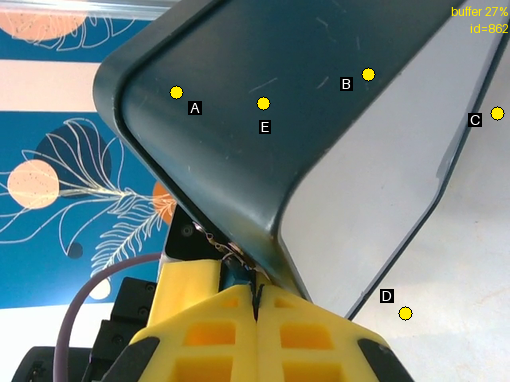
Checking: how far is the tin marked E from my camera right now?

0.066 metres

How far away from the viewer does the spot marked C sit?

0.205 metres

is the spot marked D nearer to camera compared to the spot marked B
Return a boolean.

false

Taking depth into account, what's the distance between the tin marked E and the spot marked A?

0.024 metres

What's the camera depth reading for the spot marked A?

0.076 metres

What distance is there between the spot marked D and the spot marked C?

0.202 metres

